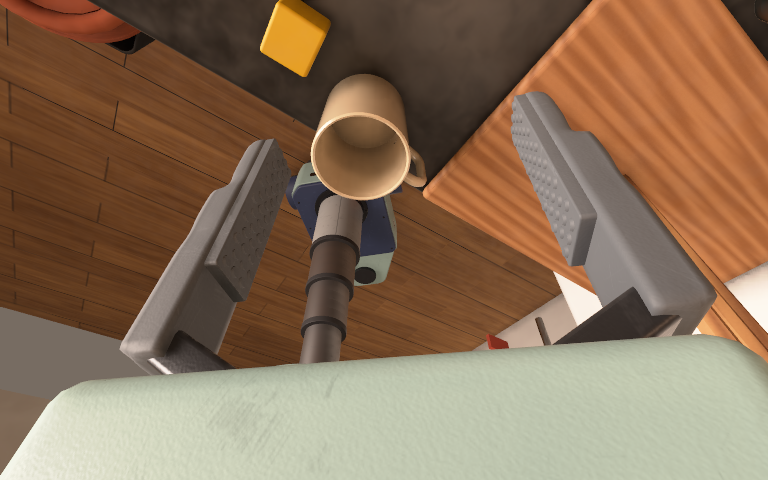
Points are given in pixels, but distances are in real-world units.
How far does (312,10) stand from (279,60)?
61 mm

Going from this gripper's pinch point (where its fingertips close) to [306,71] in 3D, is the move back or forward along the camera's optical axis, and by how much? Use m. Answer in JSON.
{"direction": "forward", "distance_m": 0.243}

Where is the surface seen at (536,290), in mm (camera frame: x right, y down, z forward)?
(854, 283, 2074)

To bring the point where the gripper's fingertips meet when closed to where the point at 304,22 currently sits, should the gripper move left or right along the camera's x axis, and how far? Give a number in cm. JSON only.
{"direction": "left", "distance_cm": 7.7}

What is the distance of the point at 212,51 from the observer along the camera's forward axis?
0.406m

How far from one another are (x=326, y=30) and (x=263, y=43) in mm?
62

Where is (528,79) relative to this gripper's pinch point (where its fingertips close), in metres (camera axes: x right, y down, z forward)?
(0.157, -0.142, 0.281)

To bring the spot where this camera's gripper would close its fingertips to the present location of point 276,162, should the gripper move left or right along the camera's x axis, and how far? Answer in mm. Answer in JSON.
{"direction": "left", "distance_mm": 40}

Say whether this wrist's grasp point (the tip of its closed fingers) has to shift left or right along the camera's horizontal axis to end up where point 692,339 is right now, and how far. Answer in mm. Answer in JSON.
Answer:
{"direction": "right", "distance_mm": 29}

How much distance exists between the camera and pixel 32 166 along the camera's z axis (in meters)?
1.544

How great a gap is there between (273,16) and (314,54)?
47 mm

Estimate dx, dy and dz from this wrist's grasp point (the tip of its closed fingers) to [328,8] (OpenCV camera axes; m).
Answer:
(-0.060, -0.200, 0.248)

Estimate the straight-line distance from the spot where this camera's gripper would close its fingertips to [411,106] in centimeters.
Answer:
34.2

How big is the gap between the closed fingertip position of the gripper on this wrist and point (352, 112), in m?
0.226

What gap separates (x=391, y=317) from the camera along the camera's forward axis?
88.80 inches

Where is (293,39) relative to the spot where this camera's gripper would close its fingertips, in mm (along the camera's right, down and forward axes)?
(-89, -155, 222)

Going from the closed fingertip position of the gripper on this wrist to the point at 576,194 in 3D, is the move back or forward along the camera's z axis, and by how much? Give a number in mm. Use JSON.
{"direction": "back", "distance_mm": 50}

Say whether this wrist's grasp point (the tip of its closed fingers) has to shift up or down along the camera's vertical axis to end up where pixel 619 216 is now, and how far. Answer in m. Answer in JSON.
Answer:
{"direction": "down", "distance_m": 0.031}

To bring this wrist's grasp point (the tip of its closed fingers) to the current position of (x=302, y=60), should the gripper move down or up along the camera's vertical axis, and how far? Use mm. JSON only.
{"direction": "up", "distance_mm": 141}

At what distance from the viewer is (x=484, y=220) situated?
54.4 cm
